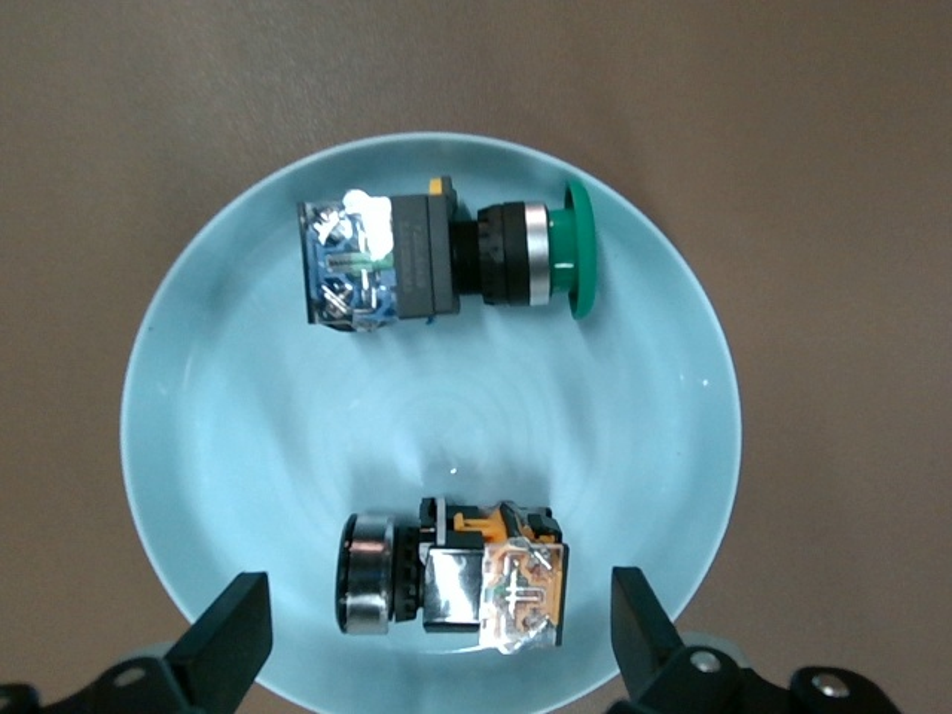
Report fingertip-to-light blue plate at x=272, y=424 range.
approximately 7.5 centimeters
